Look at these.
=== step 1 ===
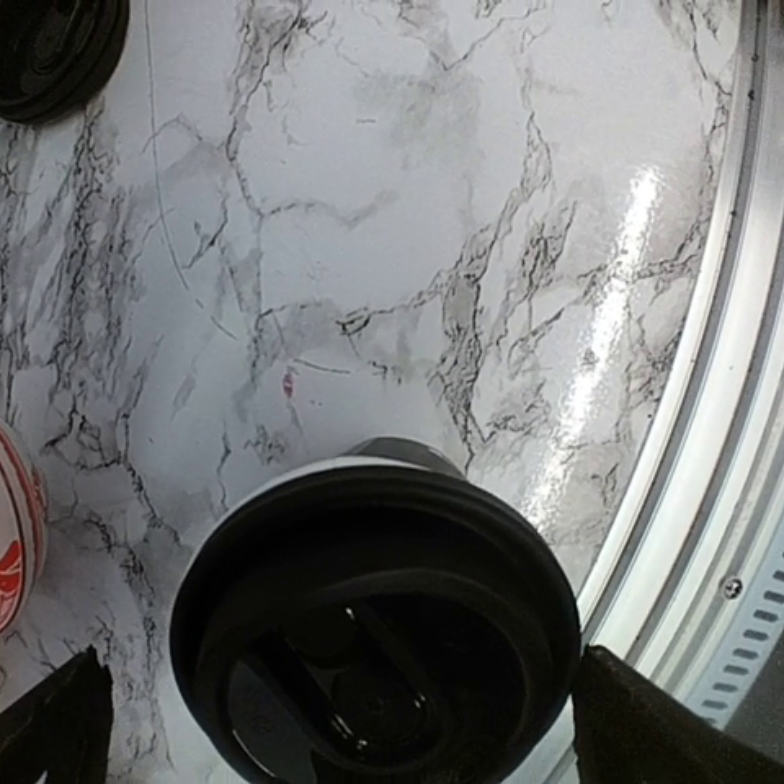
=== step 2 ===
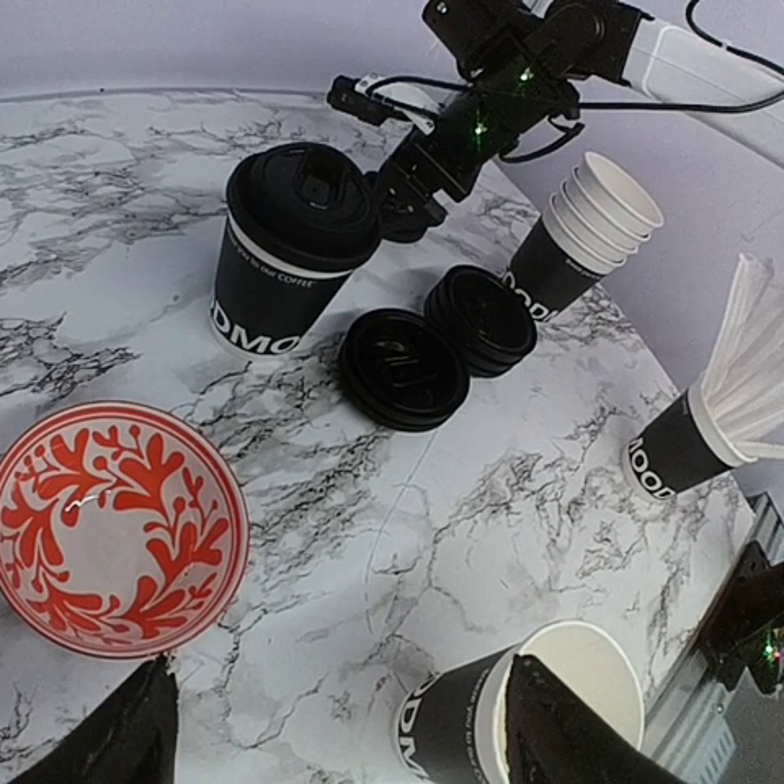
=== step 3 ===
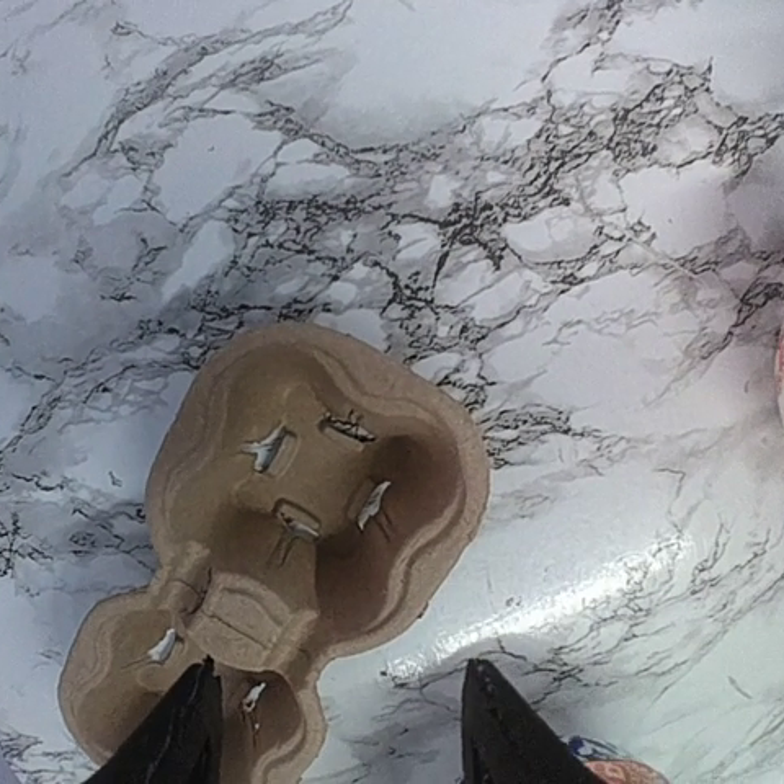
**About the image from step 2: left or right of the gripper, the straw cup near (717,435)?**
right

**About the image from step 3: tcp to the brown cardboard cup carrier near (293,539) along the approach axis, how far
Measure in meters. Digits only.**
0.108

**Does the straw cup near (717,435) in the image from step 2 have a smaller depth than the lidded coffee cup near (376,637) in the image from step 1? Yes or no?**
no

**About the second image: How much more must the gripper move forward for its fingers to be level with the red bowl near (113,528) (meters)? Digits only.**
0.141

